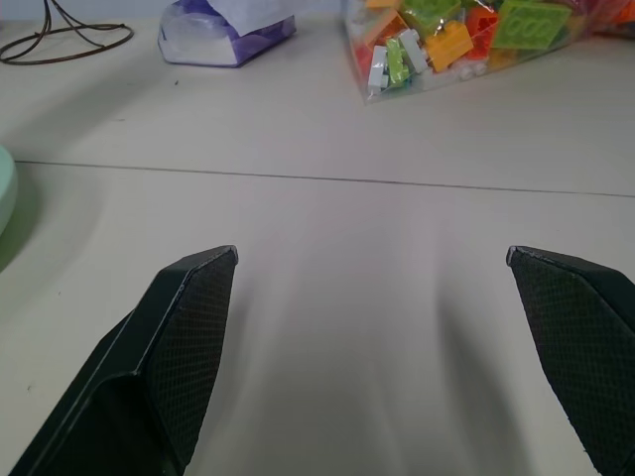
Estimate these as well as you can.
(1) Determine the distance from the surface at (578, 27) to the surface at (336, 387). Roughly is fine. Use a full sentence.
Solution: The straight-line distance between the surface at (578, 27) and the surface at (336, 387) is 40 cm.
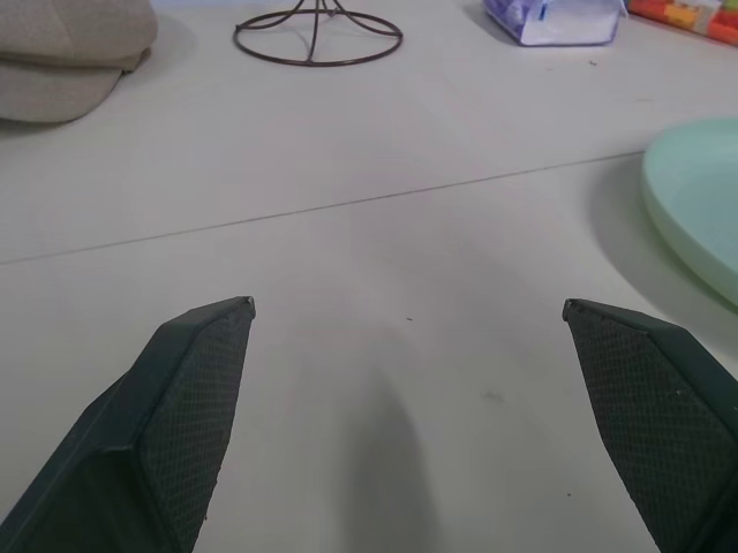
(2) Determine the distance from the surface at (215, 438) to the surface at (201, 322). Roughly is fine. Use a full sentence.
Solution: The straight-line distance between the surface at (215, 438) and the surface at (201, 322) is 2 cm.
